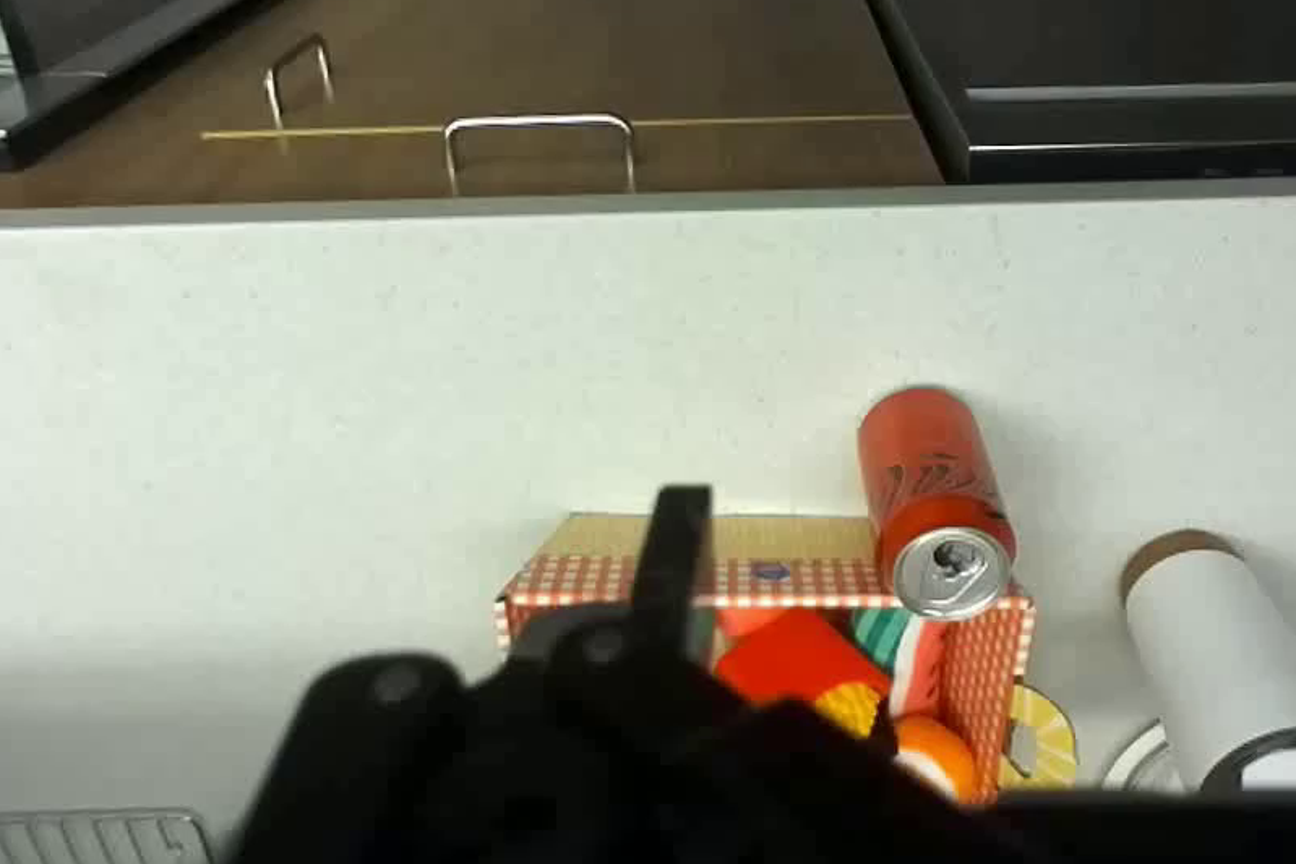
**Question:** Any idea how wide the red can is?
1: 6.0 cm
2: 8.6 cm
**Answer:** 1: 6.0 cm

